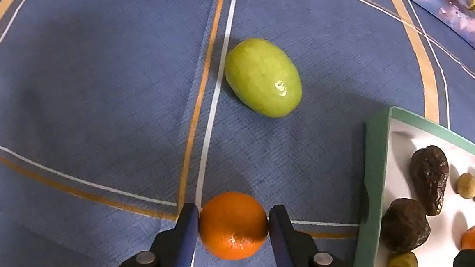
(1) If you edit the photo so the green fruit at pixel (259,72) and the dark brown fruit at pixel (428,167) trade places, would the dark brown fruit at pixel (428,167) then be on the right or left of the green fruit at pixel (259,72)?
Solution: left
(2) Were the wrist camera rolled upside down about its lens axis, would the dark brown fruit at pixel (428,167) show up to the left or right of the green fruit at pixel (259,72)?
Solution: left
